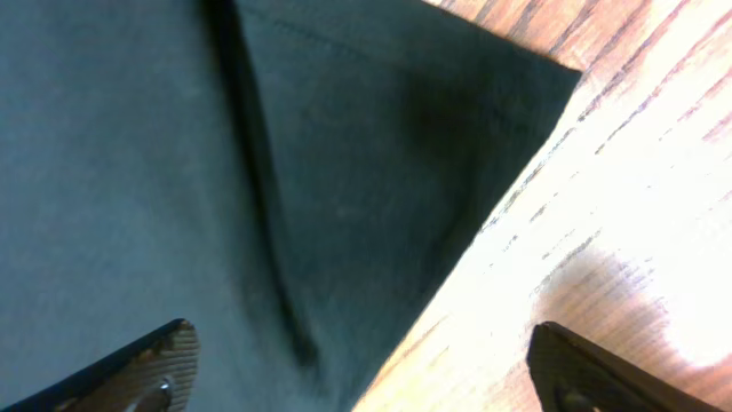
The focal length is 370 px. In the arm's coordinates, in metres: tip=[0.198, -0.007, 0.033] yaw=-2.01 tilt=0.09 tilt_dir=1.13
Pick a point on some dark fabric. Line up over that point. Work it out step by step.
Dark fabric: at (263, 161)
Spot straight below the gripper: (373, 249)
Gap right in the image ≈ -0.038 m
Gap up in the image ≈ 0.032 m
Image right, in the arm's axes = (cos(yaw), sin(yaw)) = (cos(-2.01), sin(-2.01)) = (-0.425, -0.905)
Image up, in the arm's axes = (-sin(yaw), cos(yaw)) = (0.905, -0.425)
Move = gap right * image right + gap up * image up = -0.038 * (-0.425, -0.905) + 0.032 * (0.905, -0.425) = (0.045, 0.021) m
Goal = tip + move = (0.198, -0.007) + (0.045, 0.021) = (0.243, 0.014) m
Distance to move = sqrt(0.045^2 + 0.021^2) = 0.050 m
Lined up already (within 0.02 m)? 0.050 >= 0.02, so no
